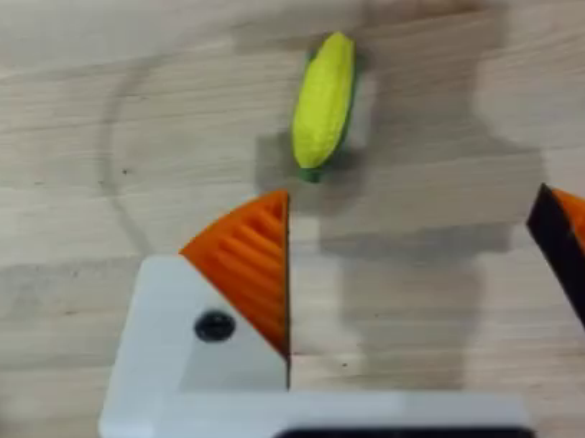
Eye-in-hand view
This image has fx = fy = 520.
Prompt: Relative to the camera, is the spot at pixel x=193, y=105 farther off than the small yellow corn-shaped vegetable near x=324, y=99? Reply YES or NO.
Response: YES.

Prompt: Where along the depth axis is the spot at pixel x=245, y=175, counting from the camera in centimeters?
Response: Its depth is about 36.7 cm.

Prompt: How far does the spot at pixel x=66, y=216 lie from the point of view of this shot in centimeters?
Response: It's about 38.5 cm away.

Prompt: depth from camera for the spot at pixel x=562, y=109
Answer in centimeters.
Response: It's roughly 34.3 cm from the lens.

